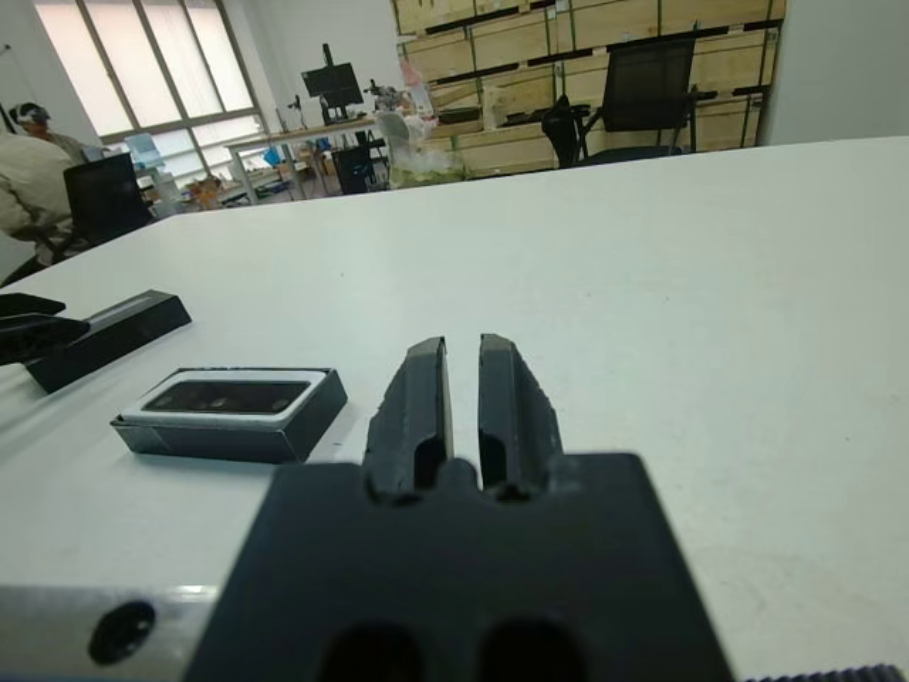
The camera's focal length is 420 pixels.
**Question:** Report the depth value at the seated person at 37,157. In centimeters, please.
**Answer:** Depth: 183.8 centimeters.

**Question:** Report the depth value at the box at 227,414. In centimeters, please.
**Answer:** Depth: 19.7 centimeters.

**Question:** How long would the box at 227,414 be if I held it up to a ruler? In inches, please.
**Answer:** It's 4.4 inches long.

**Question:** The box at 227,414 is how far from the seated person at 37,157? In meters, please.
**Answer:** Straight line: 2.659 meters.

